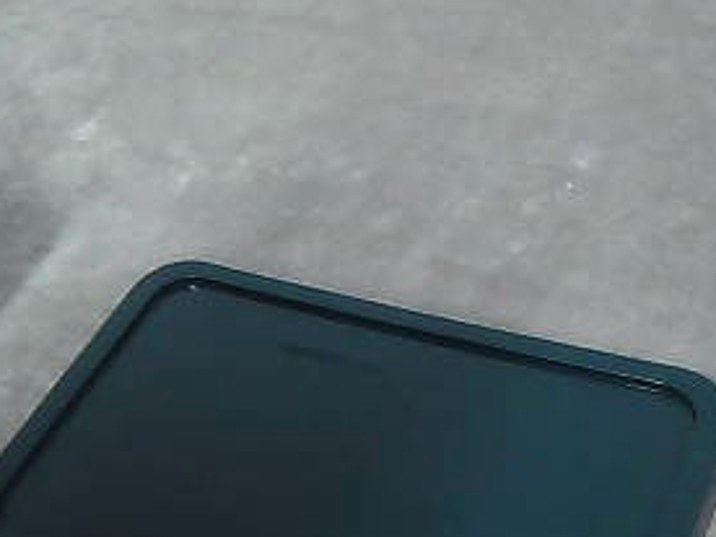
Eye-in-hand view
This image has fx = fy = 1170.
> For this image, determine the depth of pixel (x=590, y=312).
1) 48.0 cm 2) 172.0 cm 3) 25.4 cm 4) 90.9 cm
1
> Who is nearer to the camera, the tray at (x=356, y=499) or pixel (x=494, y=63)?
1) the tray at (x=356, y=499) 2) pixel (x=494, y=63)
1
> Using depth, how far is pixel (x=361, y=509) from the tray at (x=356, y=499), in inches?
0.2 in.
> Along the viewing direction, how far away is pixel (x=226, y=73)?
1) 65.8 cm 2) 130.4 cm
1
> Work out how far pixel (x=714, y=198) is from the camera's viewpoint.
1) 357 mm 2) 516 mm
2
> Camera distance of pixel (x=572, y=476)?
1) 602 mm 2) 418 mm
2
